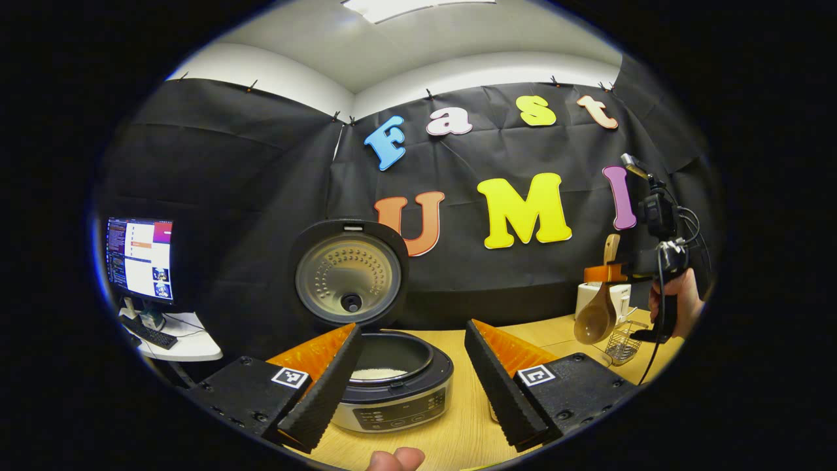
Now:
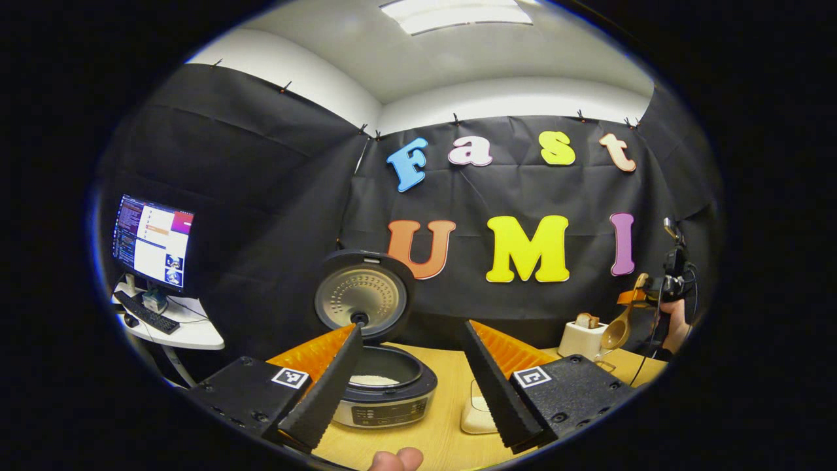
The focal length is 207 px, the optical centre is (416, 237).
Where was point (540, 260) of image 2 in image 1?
[539, 220]
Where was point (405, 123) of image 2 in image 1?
[378, 106]
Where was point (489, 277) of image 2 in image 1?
[488, 244]
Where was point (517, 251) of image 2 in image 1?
[513, 213]
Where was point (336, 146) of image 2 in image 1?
[310, 136]
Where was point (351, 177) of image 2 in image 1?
[330, 164]
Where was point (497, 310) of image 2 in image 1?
[502, 278]
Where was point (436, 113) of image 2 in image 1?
[409, 93]
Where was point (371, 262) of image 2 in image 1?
[353, 230]
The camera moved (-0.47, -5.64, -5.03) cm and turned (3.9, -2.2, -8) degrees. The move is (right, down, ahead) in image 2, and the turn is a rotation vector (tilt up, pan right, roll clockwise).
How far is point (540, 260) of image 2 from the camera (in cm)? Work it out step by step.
In image 1: (539, 220)
Lens distortion: too large to triangulate
Depth ≈ 67.5 cm
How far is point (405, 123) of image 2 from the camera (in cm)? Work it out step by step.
In image 1: (378, 106)
Lens distortion: too large to triangulate
Depth ≈ 160.2 cm
